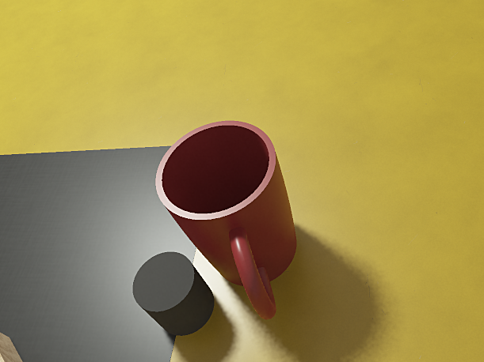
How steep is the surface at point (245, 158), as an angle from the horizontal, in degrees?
88 degrees
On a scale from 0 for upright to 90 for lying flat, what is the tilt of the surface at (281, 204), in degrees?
2 degrees
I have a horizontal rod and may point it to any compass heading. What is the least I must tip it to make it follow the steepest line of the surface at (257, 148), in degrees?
89 degrees
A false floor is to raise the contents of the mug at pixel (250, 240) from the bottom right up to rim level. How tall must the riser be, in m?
0.09 metres
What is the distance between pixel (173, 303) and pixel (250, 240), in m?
0.06 metres
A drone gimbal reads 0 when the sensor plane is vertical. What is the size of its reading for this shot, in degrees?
50 degrees
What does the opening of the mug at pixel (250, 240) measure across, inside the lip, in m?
0.06 metres
